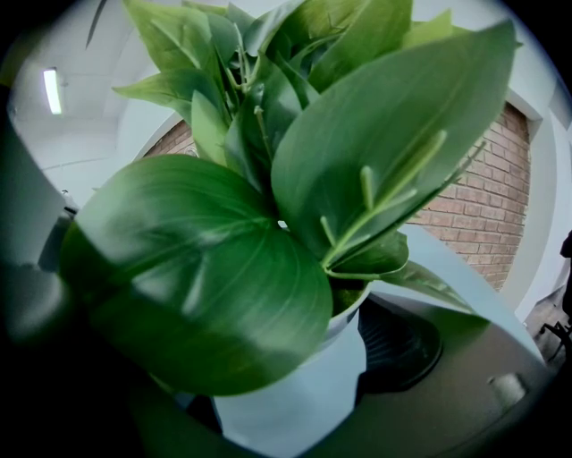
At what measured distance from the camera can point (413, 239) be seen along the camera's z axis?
0.27m

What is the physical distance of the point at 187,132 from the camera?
670mm
